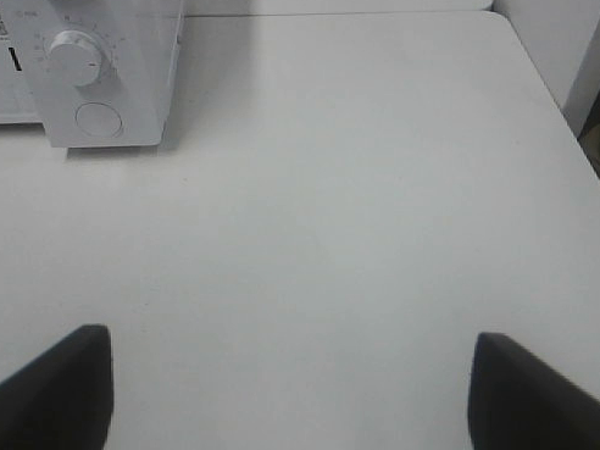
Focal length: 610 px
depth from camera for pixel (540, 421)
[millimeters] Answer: 95 millimeters
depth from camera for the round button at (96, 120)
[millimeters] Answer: 493 millimeters
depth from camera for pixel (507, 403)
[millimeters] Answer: 106 millimeters
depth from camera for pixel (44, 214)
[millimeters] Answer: 484 millimeters
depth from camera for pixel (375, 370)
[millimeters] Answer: 393 millimeters
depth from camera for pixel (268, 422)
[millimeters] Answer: 370 millimeters
